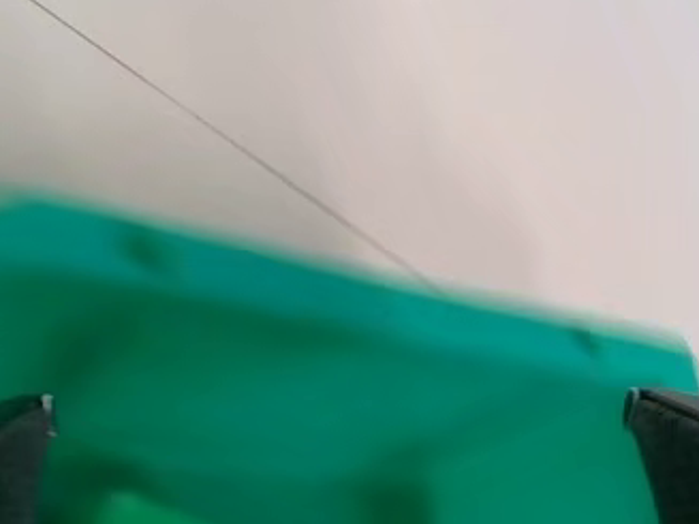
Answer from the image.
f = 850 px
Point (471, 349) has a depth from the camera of 15.0 centimetres.
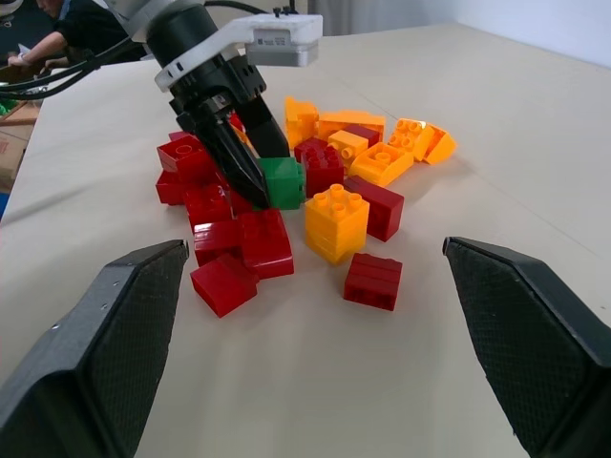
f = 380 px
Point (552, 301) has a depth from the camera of 6.6 centimetres.
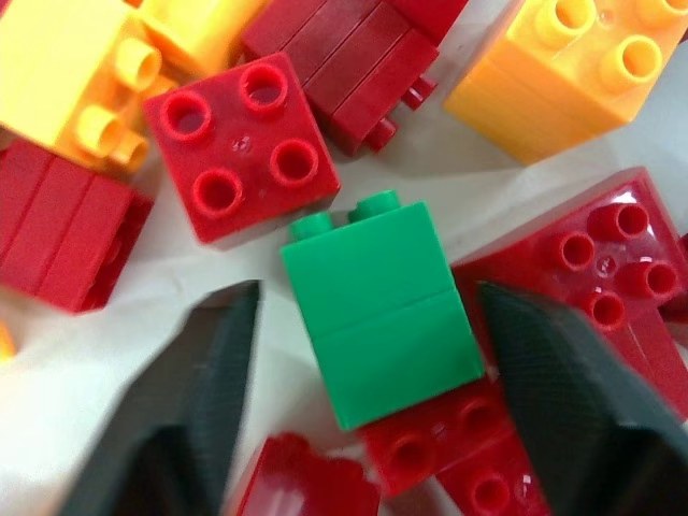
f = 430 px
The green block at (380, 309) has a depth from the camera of 8.8 centimetres.
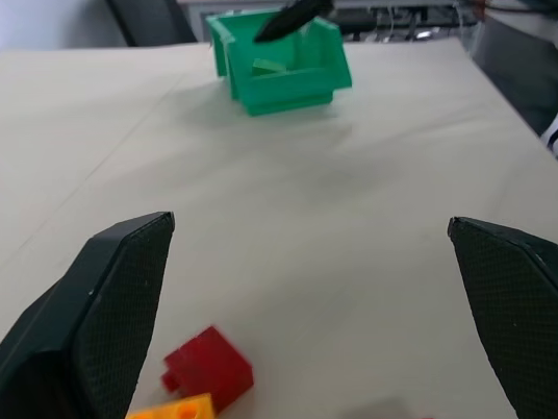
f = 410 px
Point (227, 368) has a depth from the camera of 17.8 centimetres.
